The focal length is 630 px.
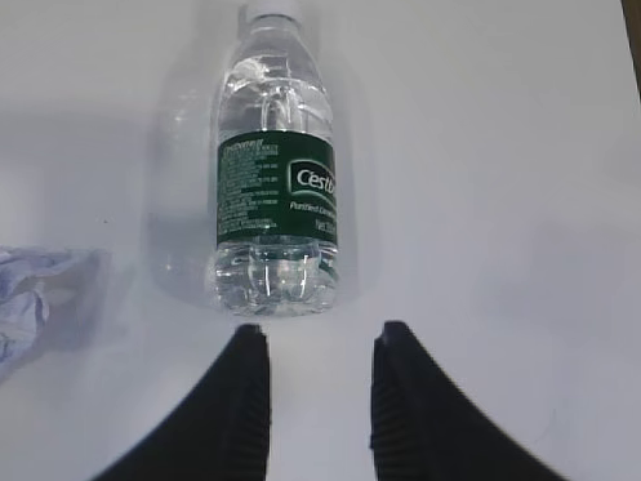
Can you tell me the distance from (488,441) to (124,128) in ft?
1.022

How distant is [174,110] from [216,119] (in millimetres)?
24

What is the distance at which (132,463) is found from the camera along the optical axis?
7.5 centimetres

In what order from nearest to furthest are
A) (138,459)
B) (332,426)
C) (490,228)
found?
(138,459), (332,426), (490,228)

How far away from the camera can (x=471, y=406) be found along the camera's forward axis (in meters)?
0.089

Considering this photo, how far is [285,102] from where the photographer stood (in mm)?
315

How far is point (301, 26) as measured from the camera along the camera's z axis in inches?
13.81

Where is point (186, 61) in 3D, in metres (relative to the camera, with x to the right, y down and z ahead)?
(-0.079, -0.105, 0.368)

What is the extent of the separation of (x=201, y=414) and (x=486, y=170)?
32.8 cm

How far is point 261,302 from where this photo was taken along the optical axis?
0.292 metres

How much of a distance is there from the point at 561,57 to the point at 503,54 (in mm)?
42

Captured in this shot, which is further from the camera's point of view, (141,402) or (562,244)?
(562,244)

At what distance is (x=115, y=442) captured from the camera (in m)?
0.308

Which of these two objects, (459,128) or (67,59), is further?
(459,128)

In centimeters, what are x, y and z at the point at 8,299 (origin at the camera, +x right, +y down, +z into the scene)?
(-13.3, 2.5, 27.4)

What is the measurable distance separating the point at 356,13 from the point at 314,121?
0.121 metres

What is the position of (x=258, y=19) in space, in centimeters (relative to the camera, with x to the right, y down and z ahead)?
(-3.4, -12.0, 34.1)

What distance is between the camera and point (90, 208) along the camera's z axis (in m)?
0.334

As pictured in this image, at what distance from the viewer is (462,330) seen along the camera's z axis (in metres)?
0.355

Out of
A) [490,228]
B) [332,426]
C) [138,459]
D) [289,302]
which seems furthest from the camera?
[490,228]

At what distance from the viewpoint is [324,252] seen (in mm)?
300

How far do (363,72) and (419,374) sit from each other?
31.7 cm

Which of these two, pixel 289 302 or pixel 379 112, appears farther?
pixel 379 112
